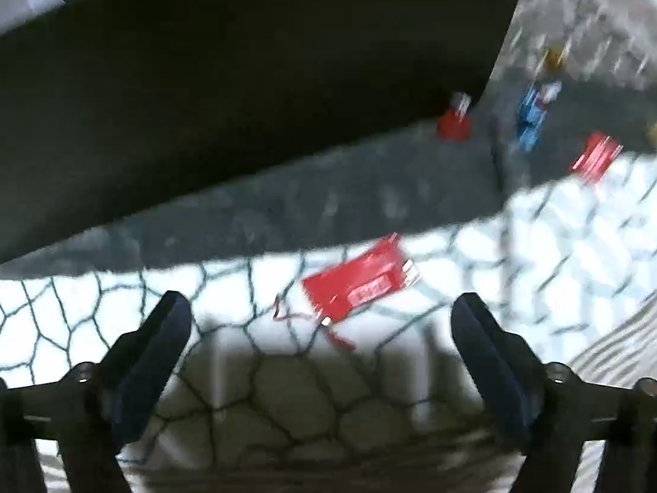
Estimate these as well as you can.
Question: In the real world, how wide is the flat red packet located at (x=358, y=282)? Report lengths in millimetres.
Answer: 21 mm

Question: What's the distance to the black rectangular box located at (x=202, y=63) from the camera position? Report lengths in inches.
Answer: 4.9 in

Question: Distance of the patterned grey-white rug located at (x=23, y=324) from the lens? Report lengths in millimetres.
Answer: 138 mm

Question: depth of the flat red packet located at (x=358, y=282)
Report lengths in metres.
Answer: 0.157 m

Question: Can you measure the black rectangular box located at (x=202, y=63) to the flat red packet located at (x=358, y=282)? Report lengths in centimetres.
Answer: 11.0 cm

